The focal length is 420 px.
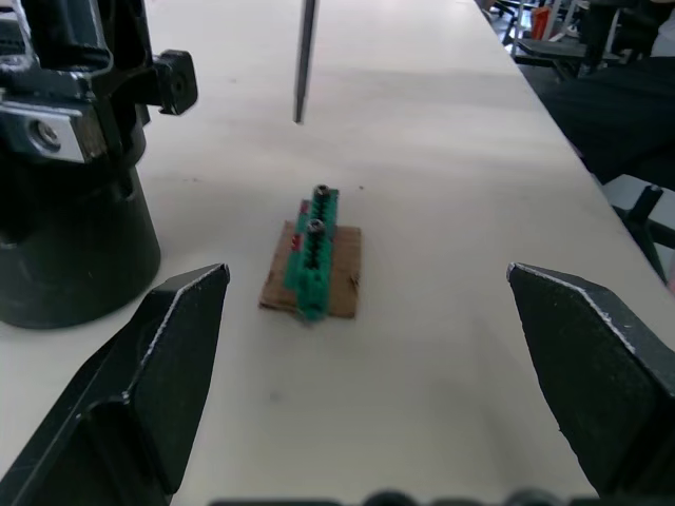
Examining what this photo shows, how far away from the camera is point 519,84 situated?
11.65 inches

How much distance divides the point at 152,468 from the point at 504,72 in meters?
0.35

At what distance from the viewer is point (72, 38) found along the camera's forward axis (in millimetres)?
74

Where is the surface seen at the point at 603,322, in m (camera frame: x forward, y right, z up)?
(0.068, 0.044, -0.012)

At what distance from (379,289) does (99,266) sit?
0.259 ft

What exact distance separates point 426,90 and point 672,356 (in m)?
0.25

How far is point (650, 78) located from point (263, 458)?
102.4cm

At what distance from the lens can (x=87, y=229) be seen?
0.323 feet

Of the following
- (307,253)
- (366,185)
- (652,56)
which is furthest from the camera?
(652,56)

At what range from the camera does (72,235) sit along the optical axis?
0.317 ft

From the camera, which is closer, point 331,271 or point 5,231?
point 5,231

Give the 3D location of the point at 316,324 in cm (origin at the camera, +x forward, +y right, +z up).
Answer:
(11.9, -0.6, -2.1)

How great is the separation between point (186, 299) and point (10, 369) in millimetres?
67

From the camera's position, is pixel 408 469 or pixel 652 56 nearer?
pixel 408 469

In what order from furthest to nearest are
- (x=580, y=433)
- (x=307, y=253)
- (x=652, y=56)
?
(x=652, y=56), (x=307, y=253), (x=580, y=433)

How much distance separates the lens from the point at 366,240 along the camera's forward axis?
15.0cm

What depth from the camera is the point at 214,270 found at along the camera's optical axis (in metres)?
0.09

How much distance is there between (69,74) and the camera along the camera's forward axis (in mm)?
72

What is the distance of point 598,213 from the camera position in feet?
0.56

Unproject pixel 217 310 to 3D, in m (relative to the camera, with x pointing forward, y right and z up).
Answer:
(0.089, -0.026, -0.013)

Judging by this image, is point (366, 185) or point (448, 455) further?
point (366, 185)

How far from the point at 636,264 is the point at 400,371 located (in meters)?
0.10

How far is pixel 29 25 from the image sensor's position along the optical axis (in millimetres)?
69
